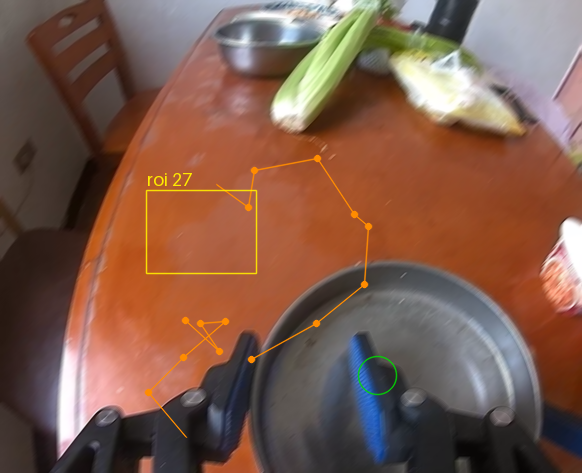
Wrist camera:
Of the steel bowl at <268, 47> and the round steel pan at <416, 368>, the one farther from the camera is the steel bowl.
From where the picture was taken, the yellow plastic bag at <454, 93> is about 0.329 meters away.
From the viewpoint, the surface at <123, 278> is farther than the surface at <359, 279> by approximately 0.059 meters.
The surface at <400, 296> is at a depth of 0.139 meters.
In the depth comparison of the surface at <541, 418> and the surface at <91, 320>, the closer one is the surface at <541, 418>.
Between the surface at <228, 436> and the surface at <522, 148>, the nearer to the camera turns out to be the surface at <228, 436>.
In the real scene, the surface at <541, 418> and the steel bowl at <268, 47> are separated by 0.438 meters, point to point.
